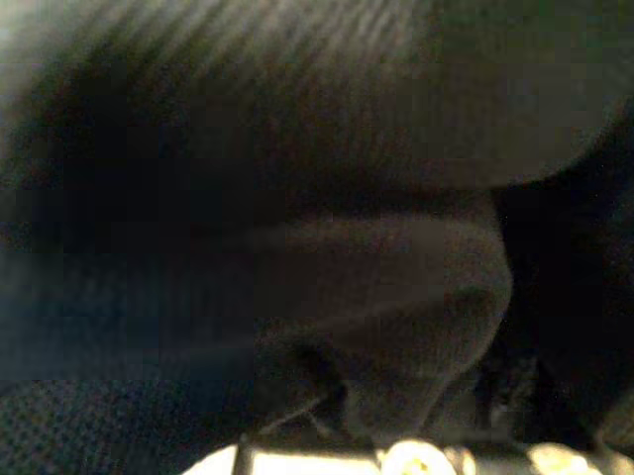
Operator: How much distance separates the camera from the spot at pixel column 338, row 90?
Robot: 6.8cm
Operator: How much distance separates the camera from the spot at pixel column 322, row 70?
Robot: 6.7cm
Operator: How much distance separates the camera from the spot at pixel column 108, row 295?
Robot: 6.3cm
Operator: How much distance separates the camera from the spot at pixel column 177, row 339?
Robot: 6.8cm
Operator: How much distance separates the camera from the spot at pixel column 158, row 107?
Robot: 6.2cm
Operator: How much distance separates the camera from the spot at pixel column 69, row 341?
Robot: 6.2cm
